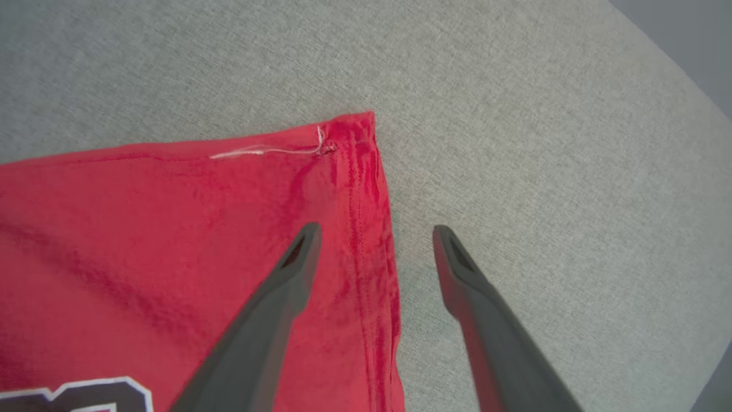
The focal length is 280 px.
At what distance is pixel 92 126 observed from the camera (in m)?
0.14

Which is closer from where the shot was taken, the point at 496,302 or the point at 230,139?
the point at 496,302

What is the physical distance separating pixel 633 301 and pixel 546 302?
0.253 feet

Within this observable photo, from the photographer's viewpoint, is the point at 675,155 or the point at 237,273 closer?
the point at 237,273

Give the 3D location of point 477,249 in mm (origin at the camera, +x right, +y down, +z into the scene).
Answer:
(70, 28, 174)

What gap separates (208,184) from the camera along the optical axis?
151 mm

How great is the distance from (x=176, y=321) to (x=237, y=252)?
0.167ft

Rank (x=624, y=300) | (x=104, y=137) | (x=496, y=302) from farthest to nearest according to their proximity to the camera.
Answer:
(x=624, y=300), (x=104, y=137), (x=496, y=302)

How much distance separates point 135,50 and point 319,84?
96mm

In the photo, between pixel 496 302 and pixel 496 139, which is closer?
pixel 496 302

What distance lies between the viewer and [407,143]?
6.43 inches

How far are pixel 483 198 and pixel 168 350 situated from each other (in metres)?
0.20

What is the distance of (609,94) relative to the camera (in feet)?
0.61

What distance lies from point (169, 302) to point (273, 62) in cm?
14.3

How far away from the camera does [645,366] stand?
209 mm

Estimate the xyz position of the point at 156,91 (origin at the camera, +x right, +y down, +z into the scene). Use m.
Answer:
(-0.108, -0.058, 0.144)

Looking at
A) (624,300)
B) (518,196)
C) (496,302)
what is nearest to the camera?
(496,302)

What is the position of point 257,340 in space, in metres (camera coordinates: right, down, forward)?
(-0.023, 0.030, 0.061)

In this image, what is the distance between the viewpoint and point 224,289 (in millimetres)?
156

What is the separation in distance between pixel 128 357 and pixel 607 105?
1.099ft

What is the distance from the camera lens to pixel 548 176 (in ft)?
0.59

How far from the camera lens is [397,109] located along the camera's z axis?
161 millimetres

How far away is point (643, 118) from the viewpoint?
0.19 meters
